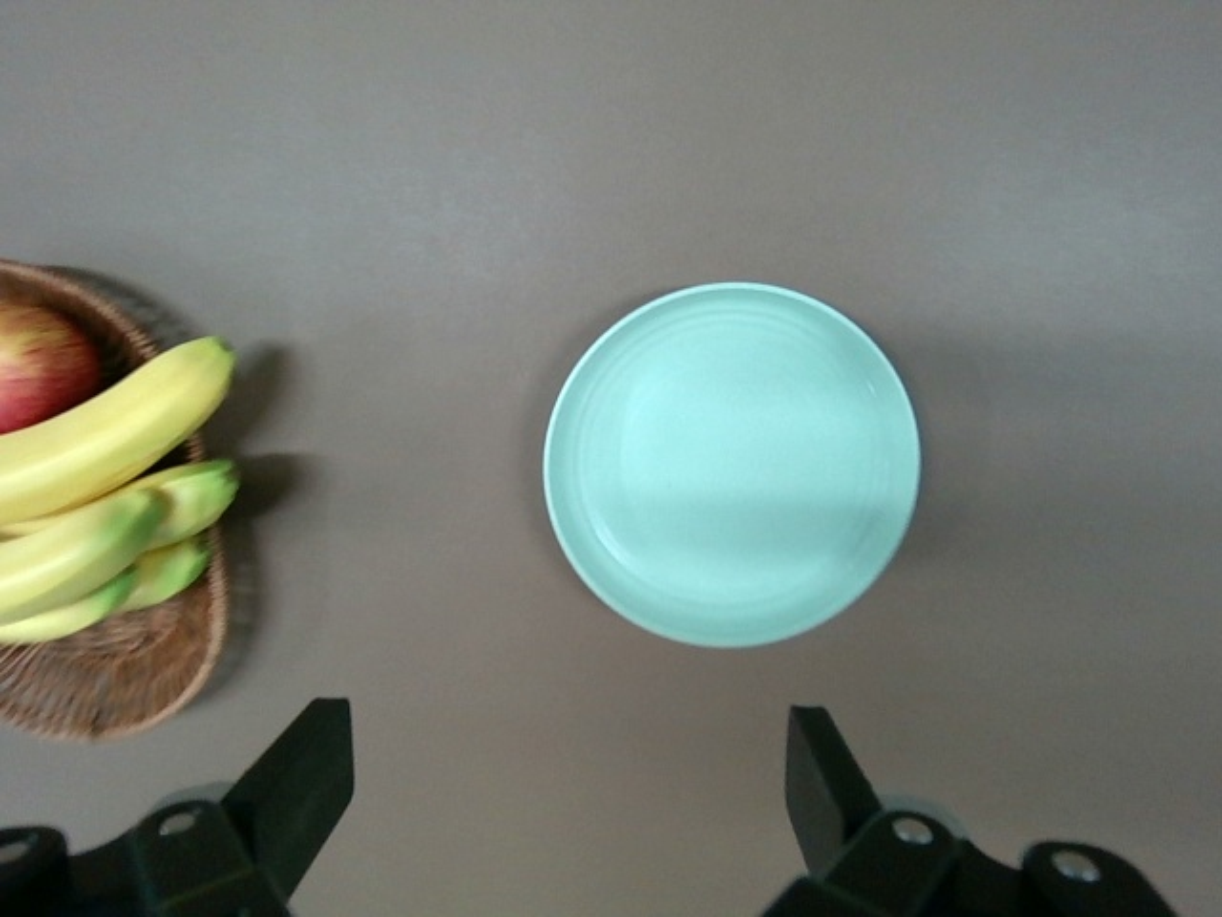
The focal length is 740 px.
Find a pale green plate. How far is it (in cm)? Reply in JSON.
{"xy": [732, 465], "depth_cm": 41.6}
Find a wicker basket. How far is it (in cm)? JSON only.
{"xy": [115, 669], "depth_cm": 45.6}
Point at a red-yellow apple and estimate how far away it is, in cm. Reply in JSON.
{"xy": [39, 363], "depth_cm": 35.9}
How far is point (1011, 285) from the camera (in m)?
0.389
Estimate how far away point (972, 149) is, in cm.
37.4
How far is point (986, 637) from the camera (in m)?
0.437
